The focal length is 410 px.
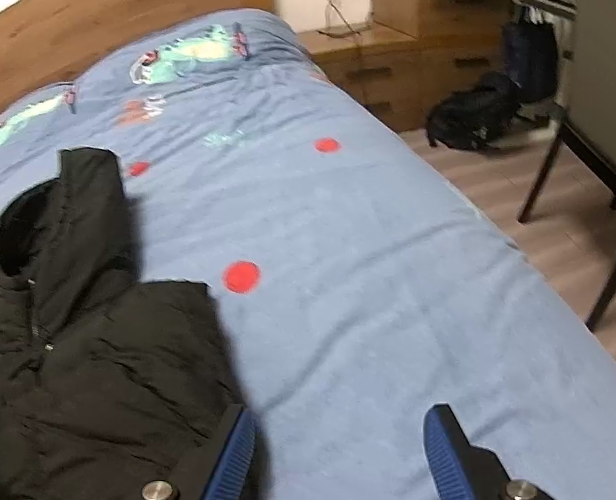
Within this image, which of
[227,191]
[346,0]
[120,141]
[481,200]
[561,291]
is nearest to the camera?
[227,191]

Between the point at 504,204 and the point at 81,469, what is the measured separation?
1.361 meters

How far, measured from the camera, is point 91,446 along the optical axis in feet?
0.881

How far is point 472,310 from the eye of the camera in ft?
1.354

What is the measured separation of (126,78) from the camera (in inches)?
42.61

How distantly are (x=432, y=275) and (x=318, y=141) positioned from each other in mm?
371

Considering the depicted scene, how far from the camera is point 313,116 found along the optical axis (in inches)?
31.63

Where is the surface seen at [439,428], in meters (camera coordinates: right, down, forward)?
(0.035, 0.046, 0.095)

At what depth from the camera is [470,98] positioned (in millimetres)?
1382

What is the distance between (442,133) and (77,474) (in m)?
1.593

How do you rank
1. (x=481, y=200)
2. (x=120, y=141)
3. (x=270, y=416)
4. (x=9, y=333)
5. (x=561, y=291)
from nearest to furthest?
(x=270, y=416)
(x=9, y=333)
(x=120, y=141)
(x=561, y=291)
(x=481, y=200)

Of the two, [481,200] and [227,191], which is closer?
[227,191]

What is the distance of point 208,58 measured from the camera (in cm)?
109.9

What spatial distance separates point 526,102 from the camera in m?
1.352

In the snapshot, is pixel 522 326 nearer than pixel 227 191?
Yes

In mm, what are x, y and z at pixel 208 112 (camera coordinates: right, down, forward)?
(-233, -324, 889)

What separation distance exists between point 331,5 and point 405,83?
50.8 cm

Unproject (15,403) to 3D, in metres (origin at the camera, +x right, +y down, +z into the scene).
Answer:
(-0.305, 0.142, 0.314)

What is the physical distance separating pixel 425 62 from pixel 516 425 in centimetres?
149.3

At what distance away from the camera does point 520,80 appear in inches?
50.97

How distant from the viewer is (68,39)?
48.93 inches

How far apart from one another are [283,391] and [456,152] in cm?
140.6

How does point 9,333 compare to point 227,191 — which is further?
point 227,191
